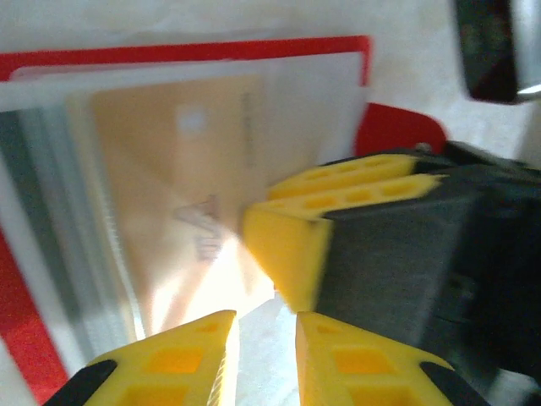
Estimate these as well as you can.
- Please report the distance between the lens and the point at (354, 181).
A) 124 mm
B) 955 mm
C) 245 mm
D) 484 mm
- A
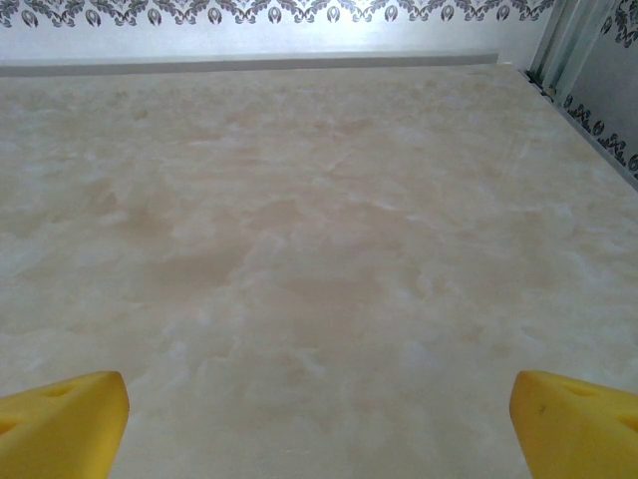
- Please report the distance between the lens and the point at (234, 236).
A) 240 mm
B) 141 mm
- A
